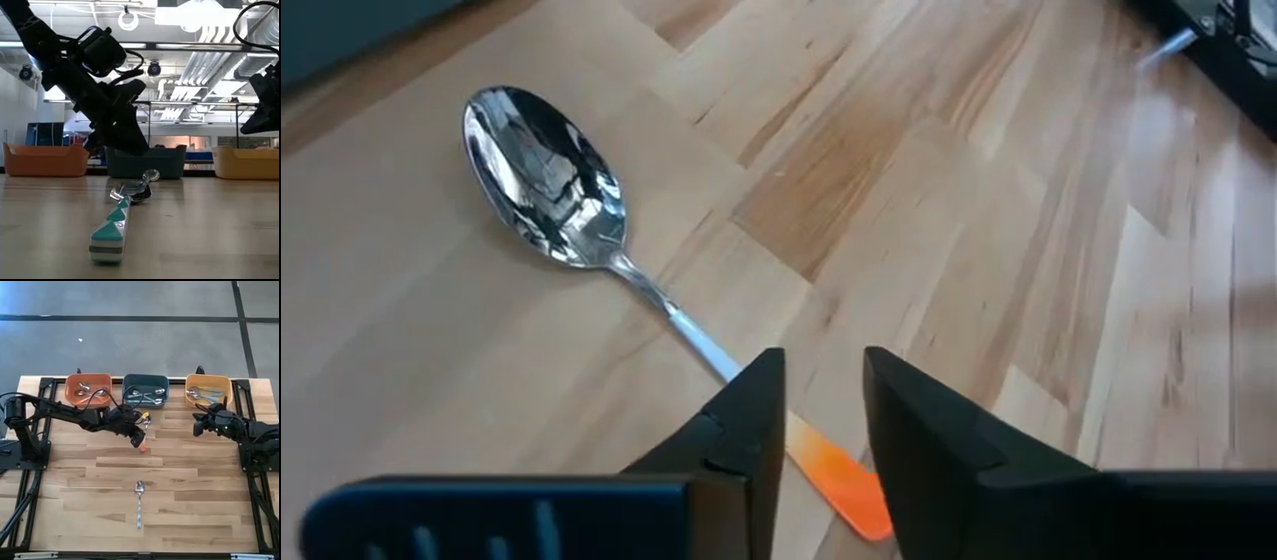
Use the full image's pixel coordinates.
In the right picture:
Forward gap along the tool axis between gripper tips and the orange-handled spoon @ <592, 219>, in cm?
About 4.2 cm along the axis.
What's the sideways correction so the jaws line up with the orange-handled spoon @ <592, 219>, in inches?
Should be 2.5 in to the left.
